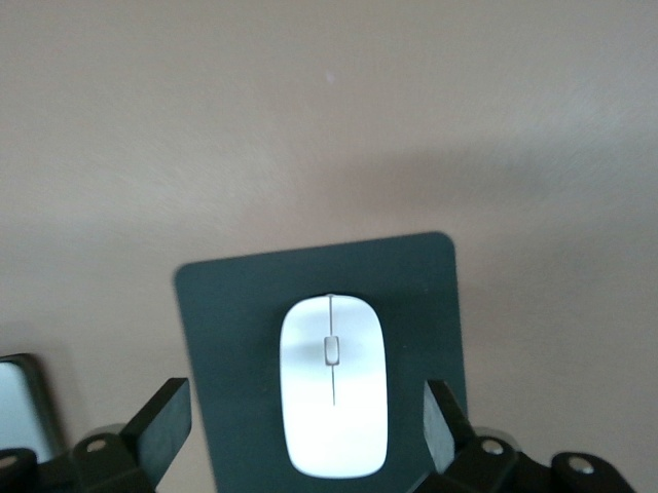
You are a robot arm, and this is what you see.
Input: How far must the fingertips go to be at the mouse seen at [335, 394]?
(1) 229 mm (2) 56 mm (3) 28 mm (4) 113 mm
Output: (2)
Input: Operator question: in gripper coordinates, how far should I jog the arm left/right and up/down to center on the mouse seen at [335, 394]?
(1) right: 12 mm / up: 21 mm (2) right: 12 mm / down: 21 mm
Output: (2)
